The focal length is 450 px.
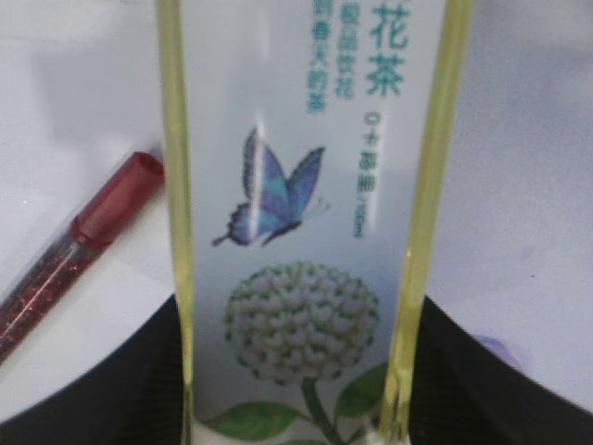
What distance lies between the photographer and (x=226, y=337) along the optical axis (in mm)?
85

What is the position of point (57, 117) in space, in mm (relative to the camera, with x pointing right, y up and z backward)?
(-74, 27, -142)

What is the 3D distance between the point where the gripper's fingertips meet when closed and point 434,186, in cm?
6.3

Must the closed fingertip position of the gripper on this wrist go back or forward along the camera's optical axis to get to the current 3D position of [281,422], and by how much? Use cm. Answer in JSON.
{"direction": "back", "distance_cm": 3.3}

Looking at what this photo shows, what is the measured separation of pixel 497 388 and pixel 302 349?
3.3 cm

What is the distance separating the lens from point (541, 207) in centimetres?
15.7

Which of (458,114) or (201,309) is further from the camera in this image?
(458,114)

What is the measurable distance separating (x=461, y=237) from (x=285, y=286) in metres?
0.100

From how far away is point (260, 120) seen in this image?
0.246ft

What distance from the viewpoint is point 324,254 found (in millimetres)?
81

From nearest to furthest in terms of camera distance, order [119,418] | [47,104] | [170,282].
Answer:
1. [119,418]
2. [47,104]
3. [170,282]

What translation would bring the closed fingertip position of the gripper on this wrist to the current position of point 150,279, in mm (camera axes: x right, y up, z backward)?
(-53, -2, -45)

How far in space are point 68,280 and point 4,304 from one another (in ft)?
0.095

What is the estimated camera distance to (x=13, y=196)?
15.2 cm

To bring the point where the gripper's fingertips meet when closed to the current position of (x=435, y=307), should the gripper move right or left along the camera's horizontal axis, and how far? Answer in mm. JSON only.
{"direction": "right", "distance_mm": 33}

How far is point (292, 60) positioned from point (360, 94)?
0.012 meters

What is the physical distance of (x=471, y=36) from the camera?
5.28 inches

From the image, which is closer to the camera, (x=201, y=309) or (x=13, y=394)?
(x=201, y=309)

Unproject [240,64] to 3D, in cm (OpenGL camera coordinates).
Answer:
(-0.9, 2.2, -7.3)

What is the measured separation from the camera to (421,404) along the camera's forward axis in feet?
0.313

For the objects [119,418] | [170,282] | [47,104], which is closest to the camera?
[119,418]

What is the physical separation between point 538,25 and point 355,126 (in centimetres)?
9.2

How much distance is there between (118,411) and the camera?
0.068 metres

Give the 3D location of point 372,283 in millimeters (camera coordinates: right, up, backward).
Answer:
(14, -15, -85)

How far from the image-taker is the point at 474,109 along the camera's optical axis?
14.3cm

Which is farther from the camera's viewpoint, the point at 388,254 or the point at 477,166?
the point at 477,166

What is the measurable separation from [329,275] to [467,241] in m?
0.097
